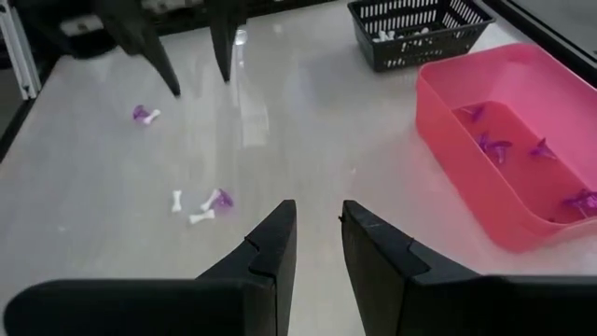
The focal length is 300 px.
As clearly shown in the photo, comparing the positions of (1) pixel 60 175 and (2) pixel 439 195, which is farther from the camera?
(1) pixel 60 175

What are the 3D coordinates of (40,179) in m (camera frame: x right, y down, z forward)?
(-0.301, 0.017, 0.351)

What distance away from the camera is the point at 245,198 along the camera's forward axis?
0.304 metres

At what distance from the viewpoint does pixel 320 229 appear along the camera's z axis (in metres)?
0.275

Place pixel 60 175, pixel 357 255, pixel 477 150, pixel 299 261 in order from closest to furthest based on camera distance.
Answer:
pixel 357 255, pixel 477 150, pixel 299 261, pixel 60 175

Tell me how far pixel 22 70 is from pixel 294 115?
1.421ft

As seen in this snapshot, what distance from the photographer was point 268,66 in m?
0.439

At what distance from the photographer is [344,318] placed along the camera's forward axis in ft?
0.748

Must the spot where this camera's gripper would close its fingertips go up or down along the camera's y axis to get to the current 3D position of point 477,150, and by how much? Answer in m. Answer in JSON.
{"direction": "up", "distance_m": 0.030}

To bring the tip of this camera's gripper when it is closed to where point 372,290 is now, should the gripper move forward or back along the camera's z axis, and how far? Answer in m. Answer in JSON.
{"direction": "back", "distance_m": 0.032}

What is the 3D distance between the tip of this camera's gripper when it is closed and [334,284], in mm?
157

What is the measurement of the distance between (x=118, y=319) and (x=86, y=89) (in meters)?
0.538

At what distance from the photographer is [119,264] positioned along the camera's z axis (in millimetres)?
274

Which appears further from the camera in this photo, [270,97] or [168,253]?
[270,97]

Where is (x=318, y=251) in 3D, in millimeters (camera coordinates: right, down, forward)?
(19, 74, 262)

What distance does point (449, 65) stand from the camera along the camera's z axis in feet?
0.990

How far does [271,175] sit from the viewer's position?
0.318 meters

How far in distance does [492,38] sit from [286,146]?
1.110 feet

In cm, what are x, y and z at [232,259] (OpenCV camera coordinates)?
(-1.4, 2.0, 6.5)

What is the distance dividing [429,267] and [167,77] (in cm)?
20.0

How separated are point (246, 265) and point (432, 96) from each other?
0.872 feet

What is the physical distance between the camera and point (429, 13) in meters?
0.439

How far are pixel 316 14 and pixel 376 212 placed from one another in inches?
15.35

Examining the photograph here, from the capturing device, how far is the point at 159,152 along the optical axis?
35.7cm

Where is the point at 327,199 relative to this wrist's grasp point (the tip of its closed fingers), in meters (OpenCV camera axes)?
(0.019, 0.014, 0.184)

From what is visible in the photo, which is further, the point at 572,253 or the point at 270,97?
the point at 270,97

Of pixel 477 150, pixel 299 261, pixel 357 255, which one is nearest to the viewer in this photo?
pixel 357 255
